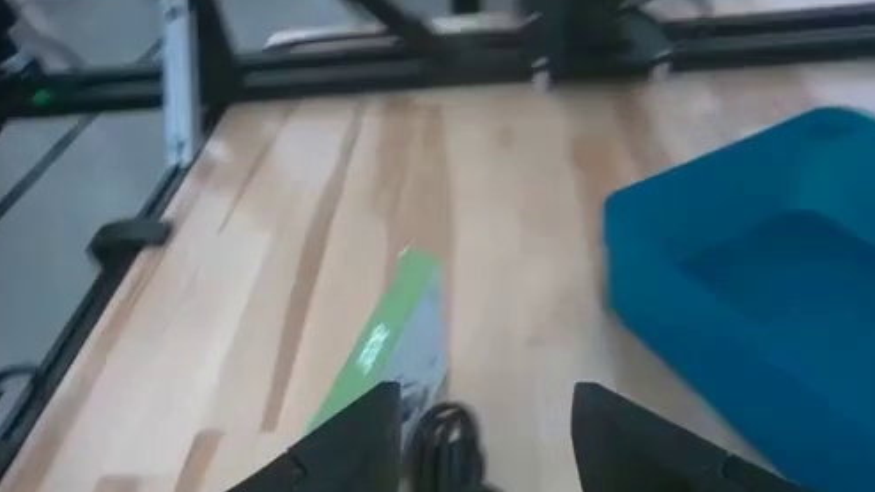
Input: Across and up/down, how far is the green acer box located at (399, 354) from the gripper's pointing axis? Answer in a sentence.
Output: Move the gripper 1.0 inches to the left and 1.7 inches down.
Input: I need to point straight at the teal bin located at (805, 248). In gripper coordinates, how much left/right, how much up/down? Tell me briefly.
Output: Go 8.7 inches to the right and 1.4 inches down.
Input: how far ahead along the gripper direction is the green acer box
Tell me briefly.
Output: Approx. 4.4 inches.
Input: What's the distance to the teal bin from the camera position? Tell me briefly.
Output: Maybe 14.0 inches.
